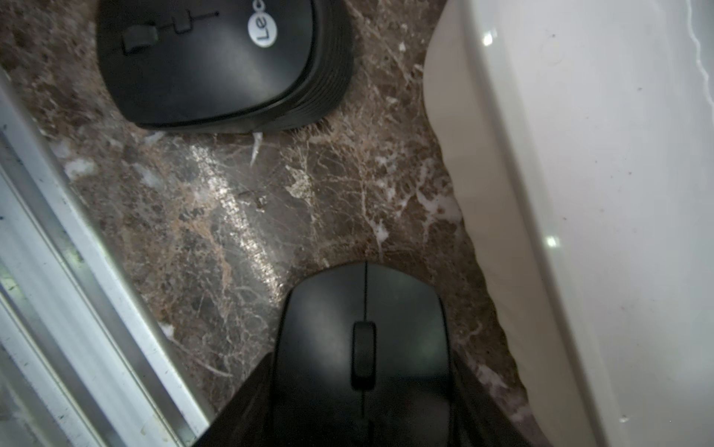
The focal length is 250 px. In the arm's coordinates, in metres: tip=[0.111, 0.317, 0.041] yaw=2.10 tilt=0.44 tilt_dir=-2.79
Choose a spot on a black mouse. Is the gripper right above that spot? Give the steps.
Black mouse: pixel (209, 66)
Going straight down, the gripper lands at: (350, 330)
Error right in the image ≈ -0.052 m
Error up in the image ≈ 0.102 m
Image right, in the arm's axes = (cos(yaw), sin(yaw)) = (cos(2.10), sin(2.10)) = (-0.505, 0.863)
Image up, in the arm's axes = (-sin(yaw), cos(yaw)) = (-0.863, -0.505)
Move = error right × image right + error up × image up = -0.052 × (-0.505, 0.863) + 0.102 × (-0.863, -0.505) = (-0.062, -0.096) m
Target = tip + move = (0.111, 0.317) + (-0.062, -0.096) = (0.049, 0.221) m
Length of the move = √((-0.062)² + (-0.096)²) = 0.114 m
Lined up (within 0.02 m)? 0.114 ≥ 0.02, so no
